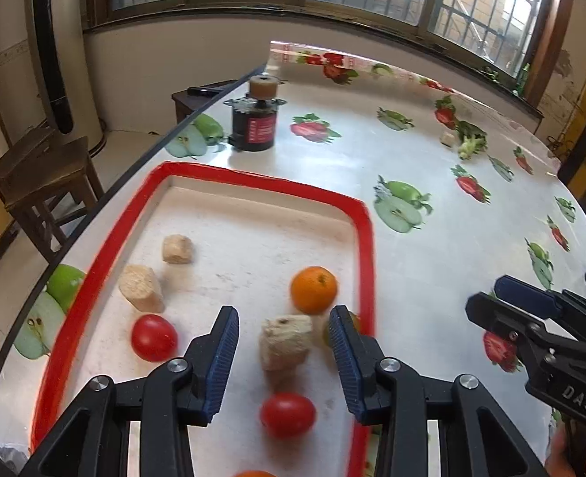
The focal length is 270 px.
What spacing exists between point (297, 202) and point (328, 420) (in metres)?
0.188

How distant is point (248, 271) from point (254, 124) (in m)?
0.181

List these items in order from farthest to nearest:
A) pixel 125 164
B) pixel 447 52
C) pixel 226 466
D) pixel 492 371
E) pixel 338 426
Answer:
1. pixel 125 164
2. pixel 447 52
3. pixel 492 371
4. pixel 338 426
5. pixel 226 466

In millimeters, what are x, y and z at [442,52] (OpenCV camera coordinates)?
(687, -845, 884)

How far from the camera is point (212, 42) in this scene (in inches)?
43.75

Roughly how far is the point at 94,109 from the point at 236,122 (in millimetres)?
1789

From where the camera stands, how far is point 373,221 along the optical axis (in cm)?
27.8

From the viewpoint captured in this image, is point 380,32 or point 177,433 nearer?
point 177,433

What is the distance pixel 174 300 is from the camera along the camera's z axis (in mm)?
187

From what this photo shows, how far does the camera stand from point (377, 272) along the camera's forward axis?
0.780 ft

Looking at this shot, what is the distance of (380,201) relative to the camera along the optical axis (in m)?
0.300

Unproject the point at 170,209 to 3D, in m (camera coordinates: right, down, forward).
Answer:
(-0.116, -0.028, 0.239)

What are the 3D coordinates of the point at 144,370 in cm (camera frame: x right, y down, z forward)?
(-10.0, 9.0, 14.9)

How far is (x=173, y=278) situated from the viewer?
0.648ft

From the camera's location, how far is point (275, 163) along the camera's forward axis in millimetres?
319

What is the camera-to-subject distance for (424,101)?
1.666 feet

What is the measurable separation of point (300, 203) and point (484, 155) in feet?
1.563

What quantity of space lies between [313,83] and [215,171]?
39.2cm

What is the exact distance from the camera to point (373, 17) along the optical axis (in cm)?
95.5

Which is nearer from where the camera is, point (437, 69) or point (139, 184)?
point (139, 184)

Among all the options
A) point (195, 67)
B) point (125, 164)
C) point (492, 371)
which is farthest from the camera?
point (125, 164)

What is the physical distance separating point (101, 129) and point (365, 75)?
1.871m
